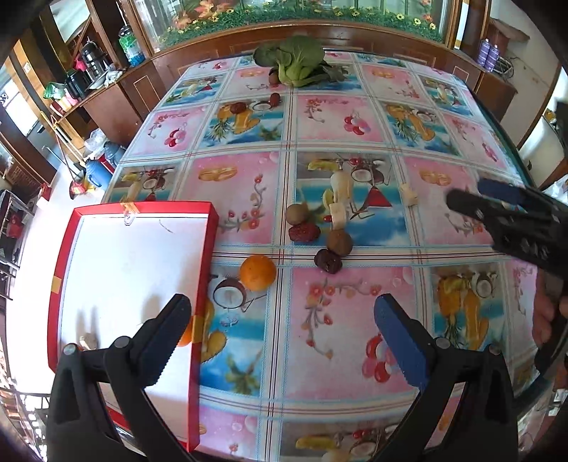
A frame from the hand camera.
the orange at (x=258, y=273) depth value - 17.9 cm
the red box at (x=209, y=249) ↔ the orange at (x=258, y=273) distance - 6.1 cm
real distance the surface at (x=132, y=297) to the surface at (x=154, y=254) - 5.7 cm
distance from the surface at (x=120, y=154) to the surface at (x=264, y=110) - 142.4 cm
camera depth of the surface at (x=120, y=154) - 114.4 cm
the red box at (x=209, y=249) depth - 20.7 cm
